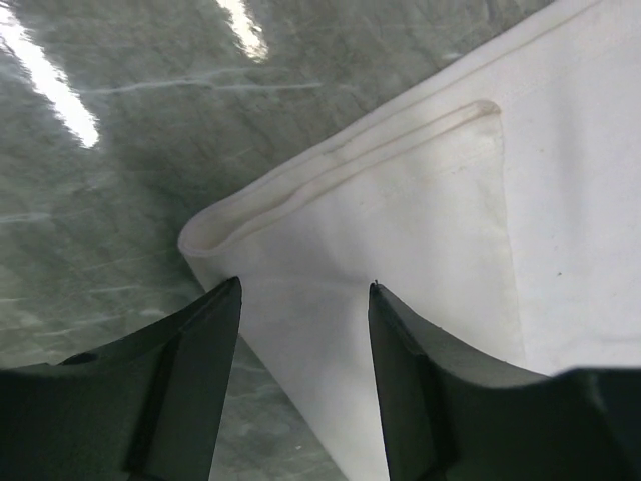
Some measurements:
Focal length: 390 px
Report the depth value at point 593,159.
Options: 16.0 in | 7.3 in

7.3 in

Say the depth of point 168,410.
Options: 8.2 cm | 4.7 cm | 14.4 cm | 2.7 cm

8.2 cm

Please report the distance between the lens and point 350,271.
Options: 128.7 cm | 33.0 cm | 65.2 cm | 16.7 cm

16.7 cm

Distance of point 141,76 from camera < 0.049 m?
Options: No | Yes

No

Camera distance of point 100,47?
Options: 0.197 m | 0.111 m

0.111 m

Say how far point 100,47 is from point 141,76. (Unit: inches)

0.5 in

